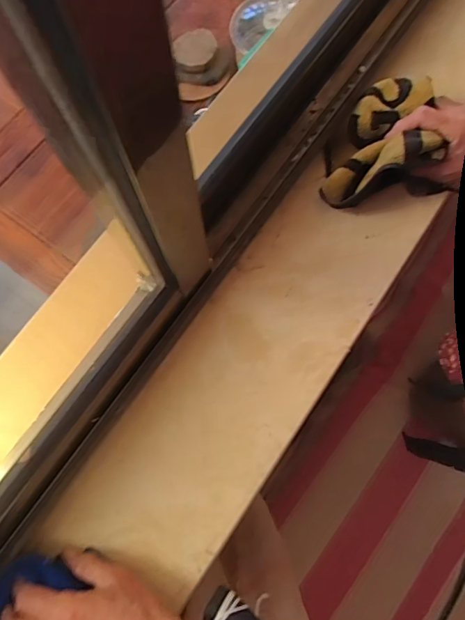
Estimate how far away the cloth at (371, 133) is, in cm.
48.1
